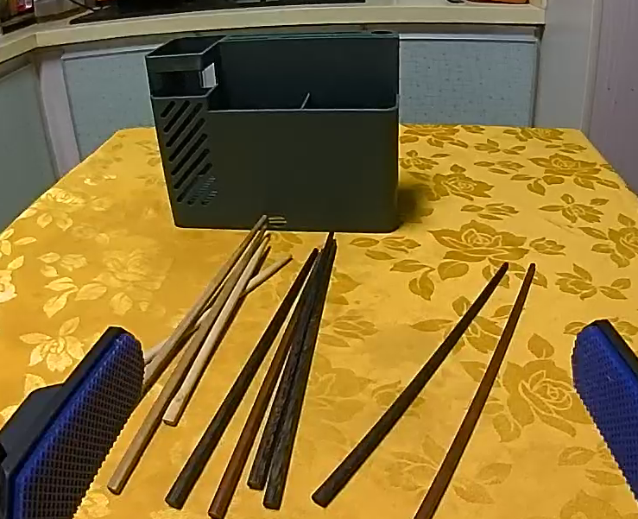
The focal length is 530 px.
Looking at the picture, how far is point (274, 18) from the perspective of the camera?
1027 millimetres

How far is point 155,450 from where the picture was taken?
0.916ft

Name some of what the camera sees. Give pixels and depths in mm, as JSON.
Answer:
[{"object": "light chopsticks", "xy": [213, 334], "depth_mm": 350}, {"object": "dark green holder", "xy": [295, 161], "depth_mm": 433}, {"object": "dark chopsticks", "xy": [281, 395], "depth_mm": 304}]

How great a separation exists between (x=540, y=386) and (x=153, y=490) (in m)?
0.23

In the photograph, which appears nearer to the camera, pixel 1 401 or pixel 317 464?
pixel 317 464

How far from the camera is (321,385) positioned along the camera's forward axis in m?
0.32

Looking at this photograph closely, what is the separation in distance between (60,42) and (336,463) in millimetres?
1184

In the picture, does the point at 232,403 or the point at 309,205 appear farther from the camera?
the point at 309,205

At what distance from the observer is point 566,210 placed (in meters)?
0.47

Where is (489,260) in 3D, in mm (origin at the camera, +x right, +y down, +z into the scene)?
(136, 3, 414)

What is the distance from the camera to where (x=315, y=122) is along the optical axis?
0.41m

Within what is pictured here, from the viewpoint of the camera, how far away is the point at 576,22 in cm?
80.1

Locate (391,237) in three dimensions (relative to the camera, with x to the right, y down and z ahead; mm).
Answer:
(62, -19, 454)

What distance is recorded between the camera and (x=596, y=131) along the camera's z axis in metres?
0.83

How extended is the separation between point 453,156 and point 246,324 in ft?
1.12

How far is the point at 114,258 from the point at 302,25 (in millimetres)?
773

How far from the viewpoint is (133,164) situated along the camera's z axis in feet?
2.03
